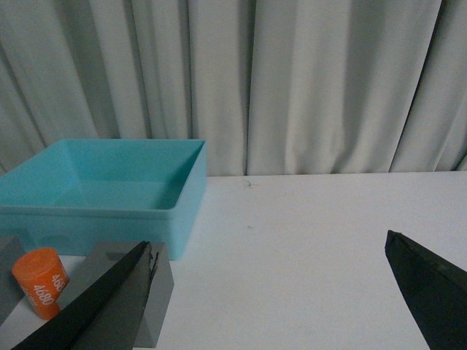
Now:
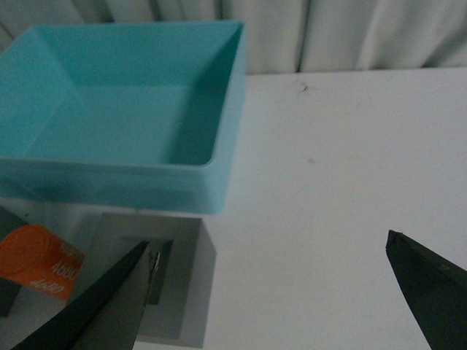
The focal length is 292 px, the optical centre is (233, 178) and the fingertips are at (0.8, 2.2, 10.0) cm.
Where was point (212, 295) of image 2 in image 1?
[168, 312]
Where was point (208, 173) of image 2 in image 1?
[173, 215]
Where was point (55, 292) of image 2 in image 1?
[45, 304]
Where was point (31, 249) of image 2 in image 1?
[43, 261]
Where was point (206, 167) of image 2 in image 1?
[172, 210]
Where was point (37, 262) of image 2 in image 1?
[46, 268]
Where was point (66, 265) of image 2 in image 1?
[61, 280]
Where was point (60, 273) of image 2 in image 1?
[56, 285]
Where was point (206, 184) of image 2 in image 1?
[171, 225]
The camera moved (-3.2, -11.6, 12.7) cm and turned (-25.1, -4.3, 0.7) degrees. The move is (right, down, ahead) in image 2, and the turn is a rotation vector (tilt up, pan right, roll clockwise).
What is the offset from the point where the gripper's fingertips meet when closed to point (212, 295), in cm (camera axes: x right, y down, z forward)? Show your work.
Same point in image 1: (168, 312)
Lens distortion: small
Corrected for the turn = (168, 312) rotated by (25.1, 4.3, -0.7) degrees = (197, 175)
Shift in y = 175 − 295 = -120 px
Pixels from centre = 175 − 178 = -3 px
Depth = (focal length × move down − pixels from centre × move ahead) ÷ shift = (292 × (-11.6) − (-3) × 12.7) ÷ (-120) = (-3387.2 − (-38.1)) ÷ (-120) = -3349.1 ÷ (-120) = 27.9 cm
Right of the camera = (x − centre x) × depth ÷ focal length = (212 − 233) × 27.9 ÷ 292 = -2.0 cm
Down from the camera = (y − centre y) × depth ÷ focal length = (295 − 178) × 27.9 ÷ 292 = 11.2 cm
From the fingertips = (right, down, depth) − fingertips = (-2.0, 11.2, 27.9) − (0.8, 2.2, 10.0) = (-2.8, 9.0, 17.9) cm
Between the fingers? no
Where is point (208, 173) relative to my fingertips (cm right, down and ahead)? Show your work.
Same point in image 1: (173, 215)
Lens distortion: small
Corrected for the turn = (173, 215) rotated by (25.1, 4.3, -0.7) degrees = (194, 85)
Shift in y = 85 − 173 = -88 px
Pixels from centre = 85 − 178 = -93 px
Depth = (focal length × move down − pixels from centre × move ahead) ÷ shift = (292 × (-11.6) − (-93) × 12.7) ÷ (-88) = (-3387.2 − (-1181.1)) ÷ (-88) = -2206.1 ÷ (-88) = 25.1 cm
Right of the camera = (x − centre x) × depth ÷ focal length = (208 − 233) × 25.1 ÷ 292 = -2.1 cm
Down from the camera = (y − centre y) × depth ÷ focal length = (173 − 178) × 25.1 ÷ 292 = -0.4 cm
From the fingertips = (right, down, depth) − fingertips = (-2.1, -0.4, 25.1) − (0.8, 2.2, 10.0) = (-2.9, -2.6, 15.1) cm
Between the fingers? no
